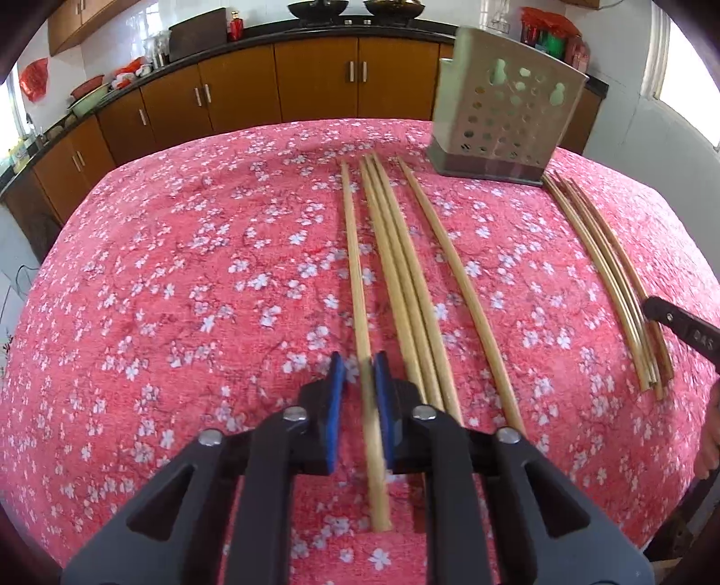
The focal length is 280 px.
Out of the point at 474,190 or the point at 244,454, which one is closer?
the point at 244,454

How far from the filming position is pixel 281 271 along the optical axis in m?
0.161

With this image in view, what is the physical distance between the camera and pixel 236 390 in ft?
0.392

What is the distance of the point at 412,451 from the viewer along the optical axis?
6.7 centimetres

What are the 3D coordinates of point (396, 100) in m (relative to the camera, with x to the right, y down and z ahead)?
(0.186, -0.955, 1.113)

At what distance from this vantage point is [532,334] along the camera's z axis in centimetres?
13.8

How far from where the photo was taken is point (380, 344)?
0.137 meters

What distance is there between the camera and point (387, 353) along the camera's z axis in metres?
0.134

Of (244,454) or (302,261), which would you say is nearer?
(244,454)

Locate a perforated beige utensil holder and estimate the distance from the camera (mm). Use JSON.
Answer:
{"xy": [504, 104], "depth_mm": 167}

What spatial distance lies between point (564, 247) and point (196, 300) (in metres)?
0.275

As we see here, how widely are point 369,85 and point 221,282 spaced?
1331mm

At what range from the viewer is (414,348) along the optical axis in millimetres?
131

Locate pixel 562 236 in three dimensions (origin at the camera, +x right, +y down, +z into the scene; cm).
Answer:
(17.8, -5.0, 18.9)

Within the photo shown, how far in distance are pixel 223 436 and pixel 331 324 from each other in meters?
0.086

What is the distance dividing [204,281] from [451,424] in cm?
15.7

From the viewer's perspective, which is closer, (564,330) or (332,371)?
(332,371)

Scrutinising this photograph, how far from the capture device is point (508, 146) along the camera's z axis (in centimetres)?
20.5
